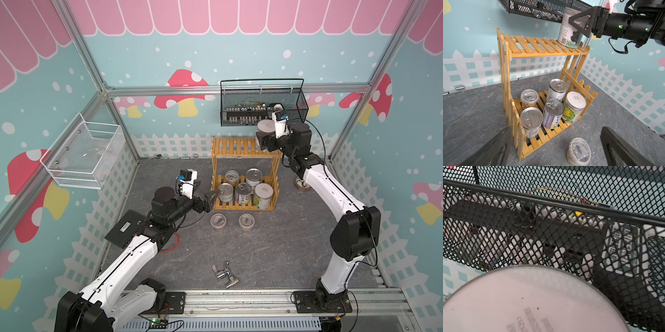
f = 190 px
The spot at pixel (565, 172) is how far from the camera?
It's roughly 263 mm from the lens.
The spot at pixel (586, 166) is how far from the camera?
It's roughly 246 mm from the lens.
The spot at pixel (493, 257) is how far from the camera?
It's roughly 178 mm from the lens.
